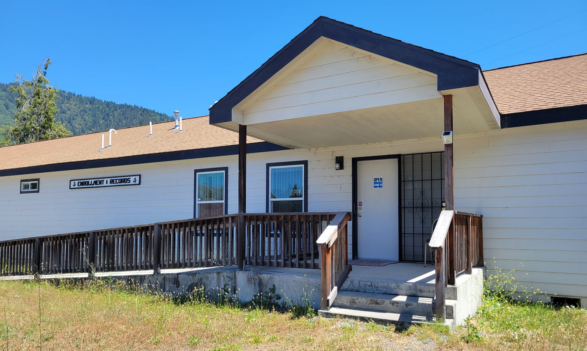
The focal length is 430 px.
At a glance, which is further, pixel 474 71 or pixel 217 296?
pixel 217 296

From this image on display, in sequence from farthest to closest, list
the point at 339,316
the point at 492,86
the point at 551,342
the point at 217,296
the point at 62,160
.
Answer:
the point at 62,160 > the point at 492,86 > the point at 217,296 > the point at 339,316 > the point at 551,342

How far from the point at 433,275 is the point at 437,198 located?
81.7 inches

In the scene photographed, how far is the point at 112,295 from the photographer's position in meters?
7.49

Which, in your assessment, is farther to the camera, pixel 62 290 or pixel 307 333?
pixel 62 290

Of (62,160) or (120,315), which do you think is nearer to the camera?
(120,315)

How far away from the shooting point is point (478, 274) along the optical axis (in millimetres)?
6500

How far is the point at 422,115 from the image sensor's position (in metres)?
6.46

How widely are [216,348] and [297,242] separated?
241 cm

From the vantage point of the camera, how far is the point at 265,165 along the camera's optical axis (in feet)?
32.8

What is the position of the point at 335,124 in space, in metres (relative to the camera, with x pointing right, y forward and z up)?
(0.68, 7.04, 0.84)

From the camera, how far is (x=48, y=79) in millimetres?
35531

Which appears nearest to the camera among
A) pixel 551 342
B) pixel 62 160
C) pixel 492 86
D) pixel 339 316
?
pixel 551 342

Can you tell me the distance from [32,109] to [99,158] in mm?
28316

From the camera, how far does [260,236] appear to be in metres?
7.95

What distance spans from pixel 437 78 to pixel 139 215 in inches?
360

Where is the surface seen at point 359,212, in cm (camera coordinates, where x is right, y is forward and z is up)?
(134, 877, -75)

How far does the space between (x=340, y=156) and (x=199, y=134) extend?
193 inches

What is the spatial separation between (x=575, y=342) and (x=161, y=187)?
9649mm

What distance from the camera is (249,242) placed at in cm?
728

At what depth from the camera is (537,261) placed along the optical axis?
695 cm

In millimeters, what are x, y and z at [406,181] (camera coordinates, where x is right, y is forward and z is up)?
(2181, 8305, -111)

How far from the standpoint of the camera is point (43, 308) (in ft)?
22.0
